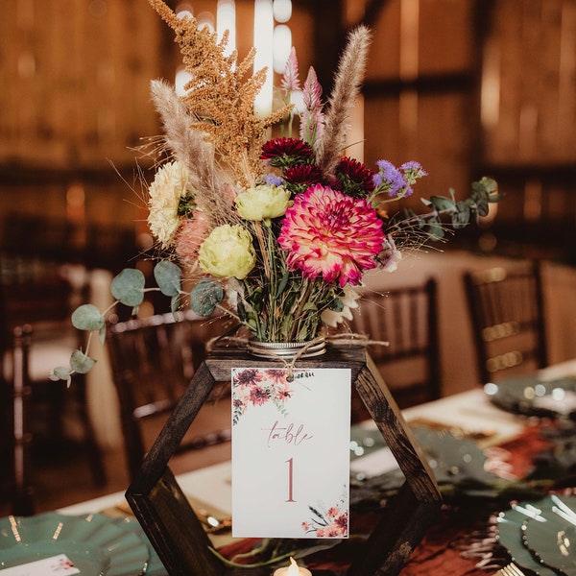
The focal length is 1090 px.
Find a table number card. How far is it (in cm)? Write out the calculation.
Location: (290, 452)
Opposite edges: (290, 372), (290, 537)
Size in the image = 537 - 372 = 165 px
Actual size ≈ 17.6 cm
Depth = focal length * actual size / size in the image = 1090 * 17.6 / 165 = 116.3 cm
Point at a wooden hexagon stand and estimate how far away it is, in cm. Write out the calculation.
Location: (189, 531)
Opposite edges: (129, 488), (428, 468)
Size in the image = sqrt((428 - 129)^2 + (488 - 468)^2) = 300 px
Actual size ≈ 32.4 cm
Depth = focal length * actual size / size in the image = 1090 * 32.4 / 300 = 117.7 cm
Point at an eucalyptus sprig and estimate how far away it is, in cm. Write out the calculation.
Location: (132, 299)
Opposite edges: (50, 373), (211, 279)
Size in the image = sqrt((211 - 50)^2 + (373 - 279)^2) = 186 px
Actual size ≈ 19.9 cm
Depth = focal length * actual size / size in the image = 1090 * 19.9 / 186 = 116.6 cm
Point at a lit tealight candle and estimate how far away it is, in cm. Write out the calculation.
Location: (293, 570)
Opposite edges: (275, 571), (309, 570)
Size in the image = sqrt((309 - 275)^2 + (571 - 570)^2) = 34 px
Actual size ≈ 3.6 cm
Depth = focal length * actual size / size in the image = 1090 * 3.6 / 34 = 115.4 cm
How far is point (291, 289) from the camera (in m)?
1.15
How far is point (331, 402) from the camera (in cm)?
115.4
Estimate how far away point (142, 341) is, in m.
1.78
